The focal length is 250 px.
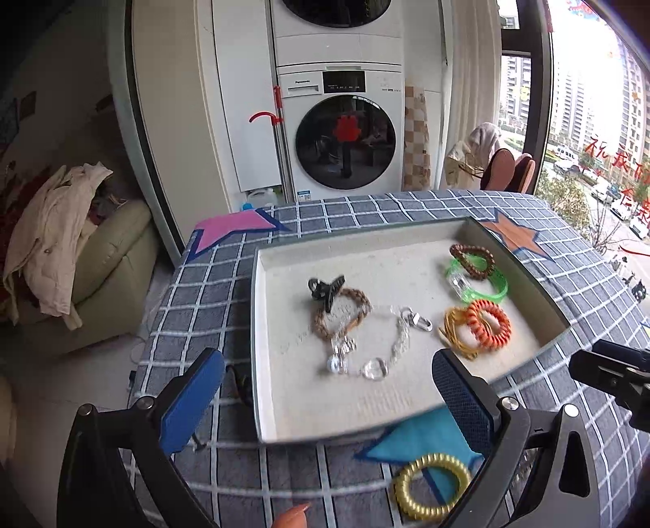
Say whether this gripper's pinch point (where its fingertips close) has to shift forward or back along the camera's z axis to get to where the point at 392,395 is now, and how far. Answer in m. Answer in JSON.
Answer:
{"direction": "forward", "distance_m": 0.043}

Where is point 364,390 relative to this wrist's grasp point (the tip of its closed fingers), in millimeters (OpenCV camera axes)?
(28, 52, 48)

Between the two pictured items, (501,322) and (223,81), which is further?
(223,81)

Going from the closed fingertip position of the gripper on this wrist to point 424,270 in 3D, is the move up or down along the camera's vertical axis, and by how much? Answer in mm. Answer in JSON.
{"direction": "up", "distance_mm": 44}

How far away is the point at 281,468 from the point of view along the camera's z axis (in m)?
0.14

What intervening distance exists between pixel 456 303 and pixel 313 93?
108.1cm

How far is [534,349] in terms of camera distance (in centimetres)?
18.1

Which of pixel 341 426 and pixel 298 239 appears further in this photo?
pixel 298 239

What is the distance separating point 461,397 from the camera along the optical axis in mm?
77

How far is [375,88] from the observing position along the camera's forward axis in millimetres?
898

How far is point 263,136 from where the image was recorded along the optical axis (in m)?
1.01

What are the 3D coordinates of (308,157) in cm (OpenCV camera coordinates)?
(-8.9, -57.1, 109.1)

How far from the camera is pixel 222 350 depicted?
217 mm

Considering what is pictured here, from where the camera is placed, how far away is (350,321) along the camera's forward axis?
0.23 metres

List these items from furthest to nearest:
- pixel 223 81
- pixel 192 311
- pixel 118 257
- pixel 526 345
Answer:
pixel 223 81 → pixel 118 257 → pixel 192 311 → pixel 526 345

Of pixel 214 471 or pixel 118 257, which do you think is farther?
pixel 118 257

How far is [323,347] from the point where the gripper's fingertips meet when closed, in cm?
8.4

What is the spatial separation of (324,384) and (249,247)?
225 millimetres

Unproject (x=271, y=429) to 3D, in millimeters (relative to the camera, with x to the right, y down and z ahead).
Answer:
(-40, 107, 152)

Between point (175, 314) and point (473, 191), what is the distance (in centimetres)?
55.2

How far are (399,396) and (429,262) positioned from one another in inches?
6.62

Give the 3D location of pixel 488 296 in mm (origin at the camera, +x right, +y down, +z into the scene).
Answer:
(163, 19, 216)

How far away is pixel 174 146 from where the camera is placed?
690mm

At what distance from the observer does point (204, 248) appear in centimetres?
34.7

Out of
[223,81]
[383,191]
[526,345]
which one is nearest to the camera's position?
[526,345]

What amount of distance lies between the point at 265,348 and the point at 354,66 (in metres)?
1.18

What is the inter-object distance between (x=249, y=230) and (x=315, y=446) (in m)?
0.32
